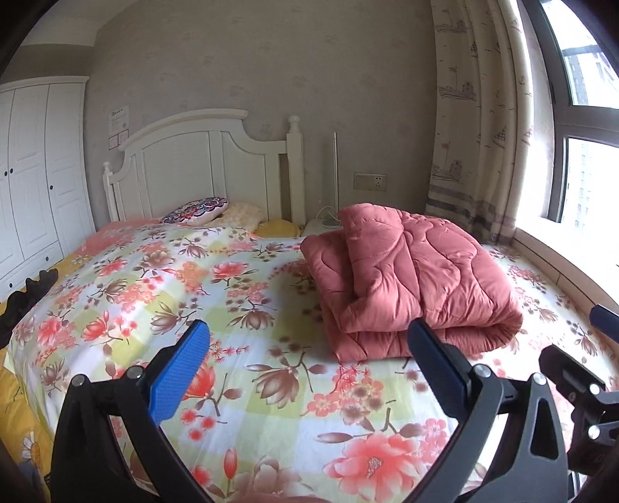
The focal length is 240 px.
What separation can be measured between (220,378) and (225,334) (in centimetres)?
7.9

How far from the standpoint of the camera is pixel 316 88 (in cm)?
106.5

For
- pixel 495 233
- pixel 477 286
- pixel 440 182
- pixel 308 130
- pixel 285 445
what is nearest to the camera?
pixel 285 445

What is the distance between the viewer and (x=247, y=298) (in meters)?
0.400

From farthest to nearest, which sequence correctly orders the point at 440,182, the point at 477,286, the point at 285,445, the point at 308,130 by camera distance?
1. the point at 308,130
2. the point at 440,182
3. the point at 477,286
4. the point at 285,445

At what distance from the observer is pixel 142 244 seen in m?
0.490

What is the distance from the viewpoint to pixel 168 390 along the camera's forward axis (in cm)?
6.4

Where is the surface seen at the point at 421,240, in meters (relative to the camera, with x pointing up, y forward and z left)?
(0.022, 0.310, -0.160)

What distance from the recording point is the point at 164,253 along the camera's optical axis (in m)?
0.461

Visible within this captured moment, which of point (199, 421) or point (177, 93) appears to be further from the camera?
point (177, 93)

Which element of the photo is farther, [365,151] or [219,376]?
[365,151]

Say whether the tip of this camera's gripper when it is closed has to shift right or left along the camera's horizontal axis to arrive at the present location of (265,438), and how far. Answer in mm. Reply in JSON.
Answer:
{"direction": "left", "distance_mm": 42}

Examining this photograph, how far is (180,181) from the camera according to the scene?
50.30 inches

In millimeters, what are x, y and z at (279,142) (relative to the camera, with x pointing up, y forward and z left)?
(613, 1176, 158)

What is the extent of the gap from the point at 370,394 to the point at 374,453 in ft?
0.239

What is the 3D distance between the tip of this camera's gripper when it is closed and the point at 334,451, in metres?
0.156

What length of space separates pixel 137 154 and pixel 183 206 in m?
0.660

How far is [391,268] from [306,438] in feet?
0.674

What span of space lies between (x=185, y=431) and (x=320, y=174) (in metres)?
1.283

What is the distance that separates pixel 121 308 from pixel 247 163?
1.111m

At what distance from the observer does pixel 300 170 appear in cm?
123.1

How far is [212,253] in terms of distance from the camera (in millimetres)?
538

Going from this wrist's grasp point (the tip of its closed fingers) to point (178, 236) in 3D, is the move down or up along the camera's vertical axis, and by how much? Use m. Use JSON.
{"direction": "up", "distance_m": 0.081}

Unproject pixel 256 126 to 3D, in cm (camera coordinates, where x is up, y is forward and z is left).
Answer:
(72.7, 117.3, 29.3)

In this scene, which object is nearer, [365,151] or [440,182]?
[440,182]

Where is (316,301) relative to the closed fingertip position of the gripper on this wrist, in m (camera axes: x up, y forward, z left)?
(-0.042, 0.259, -0.014)

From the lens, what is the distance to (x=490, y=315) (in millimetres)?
202
